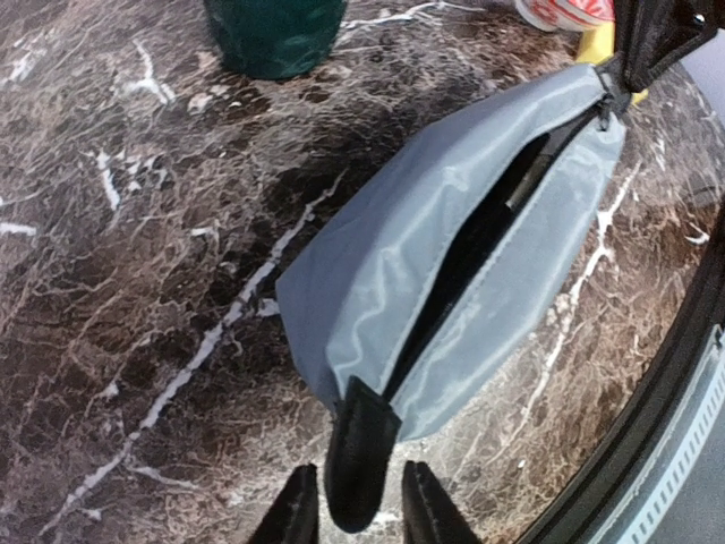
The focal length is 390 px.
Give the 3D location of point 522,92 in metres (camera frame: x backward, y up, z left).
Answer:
(-0.138, 0.075, -0.070)

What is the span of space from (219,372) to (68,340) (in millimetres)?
85

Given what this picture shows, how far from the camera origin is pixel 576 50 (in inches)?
11.56

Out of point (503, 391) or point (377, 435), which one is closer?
point (377, 435)

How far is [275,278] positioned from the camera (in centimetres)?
19.2

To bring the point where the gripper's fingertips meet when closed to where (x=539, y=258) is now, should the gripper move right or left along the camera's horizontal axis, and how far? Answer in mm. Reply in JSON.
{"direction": "right", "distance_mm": 69}

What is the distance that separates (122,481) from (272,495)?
0.079 metres

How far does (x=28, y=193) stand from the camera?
0.563ft

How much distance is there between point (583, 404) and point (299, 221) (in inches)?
8.34

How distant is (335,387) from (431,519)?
0.044 meters

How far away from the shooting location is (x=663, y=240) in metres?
0.263

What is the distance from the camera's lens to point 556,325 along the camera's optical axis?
8.70 inches

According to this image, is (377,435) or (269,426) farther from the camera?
(269,426)

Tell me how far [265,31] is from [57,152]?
0.144 m

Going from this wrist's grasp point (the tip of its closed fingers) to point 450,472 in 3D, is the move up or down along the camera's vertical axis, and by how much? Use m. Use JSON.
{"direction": "down", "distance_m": 0.054}

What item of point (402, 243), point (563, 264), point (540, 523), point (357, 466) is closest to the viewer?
point (357, 466)

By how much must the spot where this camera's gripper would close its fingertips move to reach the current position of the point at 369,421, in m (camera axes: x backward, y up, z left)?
(-0.001, 0.017, -0.002)

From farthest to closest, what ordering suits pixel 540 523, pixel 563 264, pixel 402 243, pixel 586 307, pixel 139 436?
pixel 586 307
pixel 540 523
pixel 139 436
pixel 563 264
pixel 402 243

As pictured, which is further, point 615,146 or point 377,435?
point 615,146

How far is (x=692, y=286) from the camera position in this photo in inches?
10.37

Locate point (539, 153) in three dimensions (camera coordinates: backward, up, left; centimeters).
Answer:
(-14.9, 5.2, -8.0)

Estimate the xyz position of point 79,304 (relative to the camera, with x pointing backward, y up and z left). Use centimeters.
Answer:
(-16.8, -1.6, 14.3)

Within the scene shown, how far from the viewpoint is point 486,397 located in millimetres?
202

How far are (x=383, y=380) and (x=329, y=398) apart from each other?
0.052 feet

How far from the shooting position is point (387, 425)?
0.096m

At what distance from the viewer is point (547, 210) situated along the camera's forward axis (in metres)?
0.145

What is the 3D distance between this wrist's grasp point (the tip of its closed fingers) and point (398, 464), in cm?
10.4
